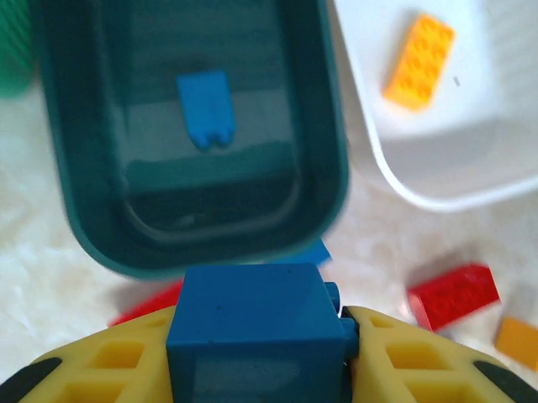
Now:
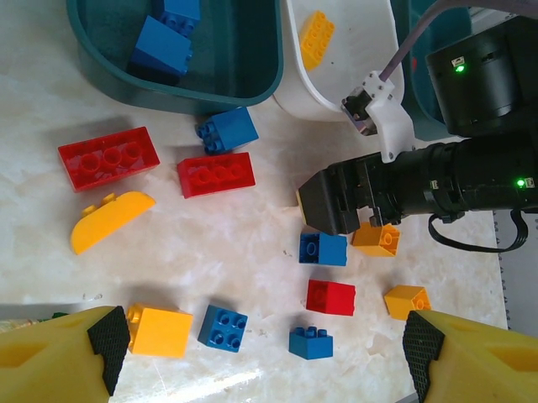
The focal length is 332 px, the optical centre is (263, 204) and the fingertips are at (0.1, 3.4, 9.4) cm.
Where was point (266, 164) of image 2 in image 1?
[354, 265]
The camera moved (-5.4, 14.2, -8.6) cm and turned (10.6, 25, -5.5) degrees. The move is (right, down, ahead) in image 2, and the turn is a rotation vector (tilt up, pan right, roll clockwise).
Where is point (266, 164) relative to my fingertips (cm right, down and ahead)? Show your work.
In image 1: (354, 265)
Lens distortion: small
Corrected for the turn = (354, 265) rotated by (-10.6, -25, 5.5) degrees = (197, 332)
Disparity in y = 332 - 164 = 168 px
Pixels from centre = 332 - 204 = 128 px
Depth = (focal length * move down - pixels from centre * move ahead) / disparity = (332 * 14.2 - 128 * (-8.6)) / 168 = (4714.4 - (-1100.8)) / 168 = 5815.2 / 168 = 34.6 cm
Right of the camera = (x - centre x) * depth / focal length = (266 - 263) * 34.6 / 332 = 0.3 cm
Down from the camera = (y - centre y) * depth / focal length = (164 - 204) * 34.6 / 332 = -4.2 cm
Offset = (right, down, depth) - fingertips = (0.3, -4.2, 34.6) - (0.1, 3.4, 9.4) = (0.2, -7.6, 25.2) cm
If I closed now, would that point be between the fingertips? no
